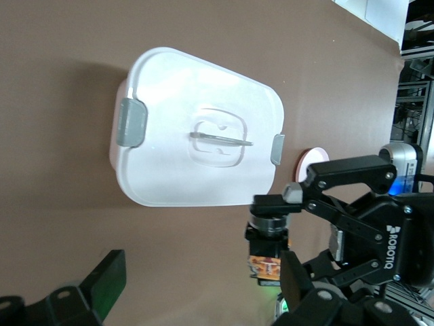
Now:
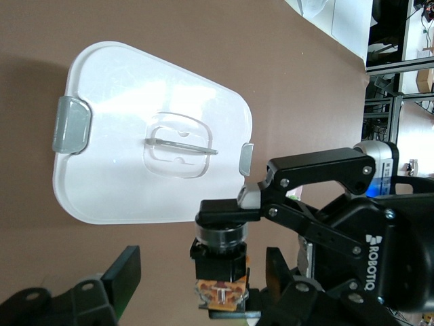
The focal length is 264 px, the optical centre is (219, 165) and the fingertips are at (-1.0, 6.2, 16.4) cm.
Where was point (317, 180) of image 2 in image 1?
[348, 182]
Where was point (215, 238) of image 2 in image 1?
[265, 224]
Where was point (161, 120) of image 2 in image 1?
[203, 115]
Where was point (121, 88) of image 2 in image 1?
[171, 89]
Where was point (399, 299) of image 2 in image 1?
[412, 276]
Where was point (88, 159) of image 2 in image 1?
[144, 151]
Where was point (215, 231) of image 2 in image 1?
[265, 219]
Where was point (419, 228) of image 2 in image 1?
[430, 222]
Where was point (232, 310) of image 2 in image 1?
[277, 279]
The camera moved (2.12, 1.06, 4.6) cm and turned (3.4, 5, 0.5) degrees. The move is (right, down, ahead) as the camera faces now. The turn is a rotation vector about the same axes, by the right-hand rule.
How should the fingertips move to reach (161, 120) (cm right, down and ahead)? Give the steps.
In image 1: (203, 115)
Lens distortion: small
Corrected for the turn = (203, 115) rotated by (-3.4, -5, -0.5) degrees = (180, 131)
Shift in x = 180 - 161 = 19 px
Pixels from centre = 180 - 219 = -39 px
Depth = (focal length × move right - pixels from centre × move ahead) / shift = (264 × 2.12 - (-39) × 4.6) / 19 = (559.68 - (-179.4)) / 19 = 739.08 / 19 = 38.9 cm
Right of the camera = (x - centre x) × depth / focal length = (161 - 219) × 38.9 / 264 = -8.5 cm
Down from the camera = (y - centre y) × depth / focal length = (120 - 165) × 38.9 / 264 = -6.6 cm
Offset = (right, down, depth) - fingertips = (-8.5, -6.6, 38.9) - (-1.0, 6.2, 16.4) = (-7.5, -12.8, 22.5) cm
Between the fingers? no
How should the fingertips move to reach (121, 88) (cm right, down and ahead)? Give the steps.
In image 1: (171, 89)
Lens distortion: small
Corrected for the turn = (171, 89) rotated by (-3.4, -5, -0.5) degrees = (147, 105)
Shift in x = 147 - 121 = 26 px
Pixels from centre = 147 - 219 = -72 px
Depth = (focal length × move right - pixels from centre × move ahead) / shift = (264 × 2.12 - (-72) × 4.6) / 26 = (559.68 - (-331.2)) / 26 = 890.88 / 26 = 34.3 cm
Right of the camera = (x - centre x) × depth / focal length = (121 - 219) × 34.3 / 264 = -12.7 cm
Down from the camera = (y - centre y) × depth / focal length = (88 - 165) × 34.3 / 264 = -10.0 cm
Offset = (right, down, depth) - fingertips = (-12.7, -10.0, 34.3) - (-1.0, 6.2, 16.4) = (-11.7, -16.2, 17.9) cm
Between the fingers? no
